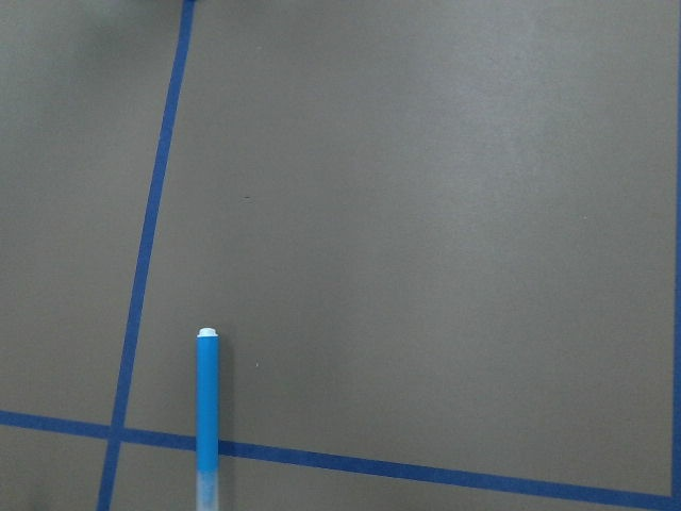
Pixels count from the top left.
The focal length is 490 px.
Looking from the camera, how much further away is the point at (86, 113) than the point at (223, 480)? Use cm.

5.9

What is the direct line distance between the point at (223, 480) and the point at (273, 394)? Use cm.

6.9

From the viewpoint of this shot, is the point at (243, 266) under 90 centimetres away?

Yes

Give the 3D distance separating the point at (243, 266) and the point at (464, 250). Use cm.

16.7

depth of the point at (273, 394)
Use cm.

35.6

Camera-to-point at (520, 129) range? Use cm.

37.6

